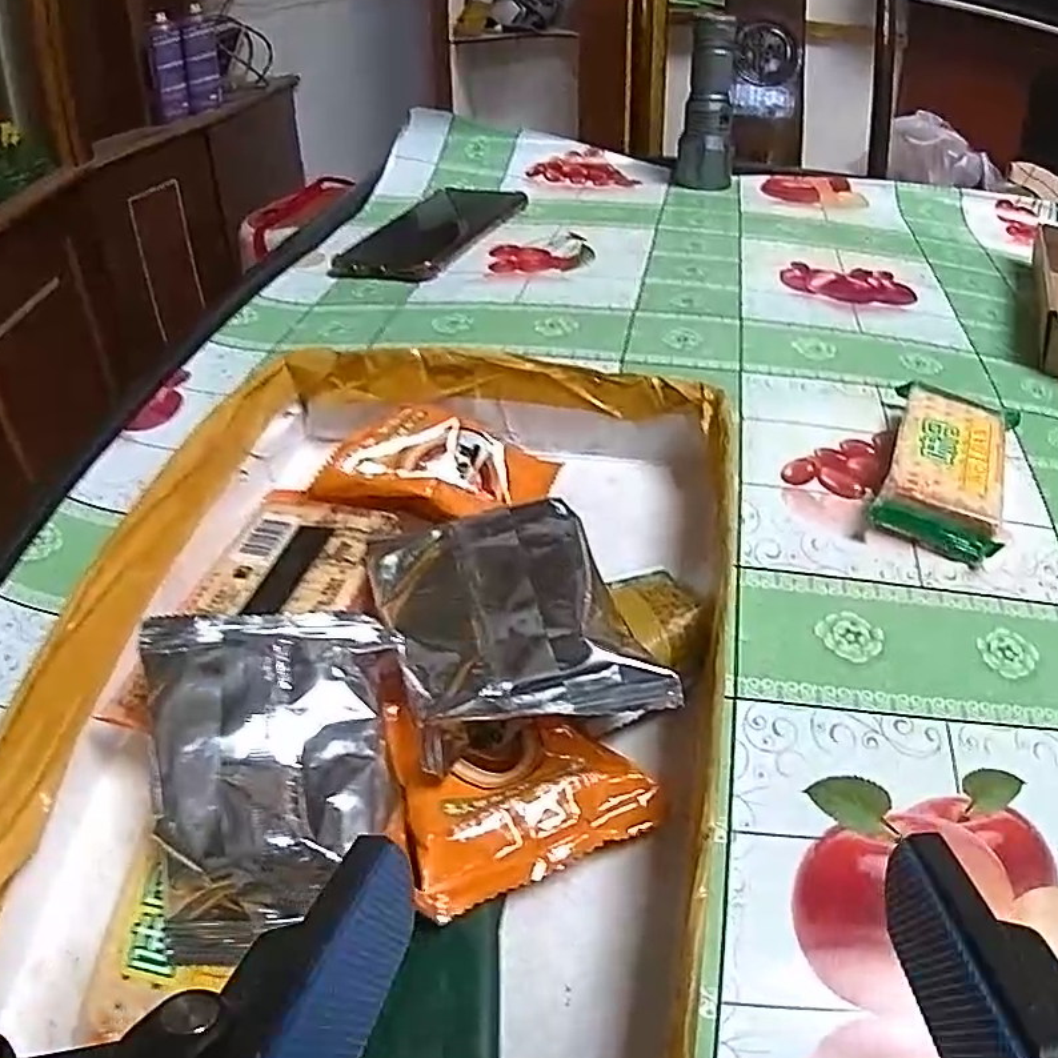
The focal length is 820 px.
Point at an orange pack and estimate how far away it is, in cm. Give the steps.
Position in the image: (417, 456)
Edge pixels: (337, 446), (554, 478)
Size in the image = sqrt((554 - 337)^2 + (478 - 446)^2) = 219 px
True size ≈ 8.4 cm
Depth = focal length * true size / size in the image = 820 * 8.4 / 219 = 31.5 cm
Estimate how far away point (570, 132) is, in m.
1.427
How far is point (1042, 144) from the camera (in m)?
1.407
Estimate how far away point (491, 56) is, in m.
1.281
